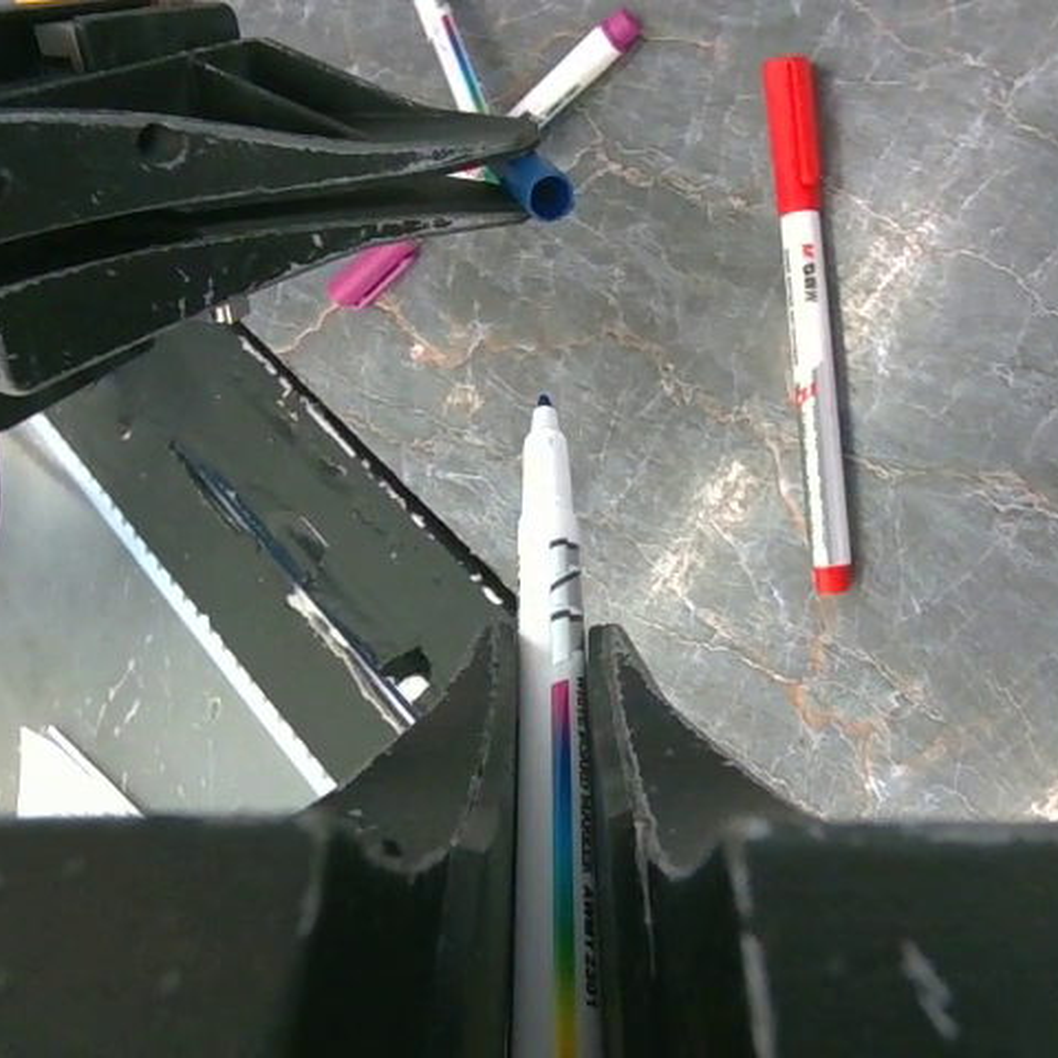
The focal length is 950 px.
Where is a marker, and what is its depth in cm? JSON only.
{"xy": [783, 71], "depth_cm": 24.2}
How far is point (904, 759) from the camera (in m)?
0.253
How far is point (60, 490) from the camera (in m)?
0.475
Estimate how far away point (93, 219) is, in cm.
19.3
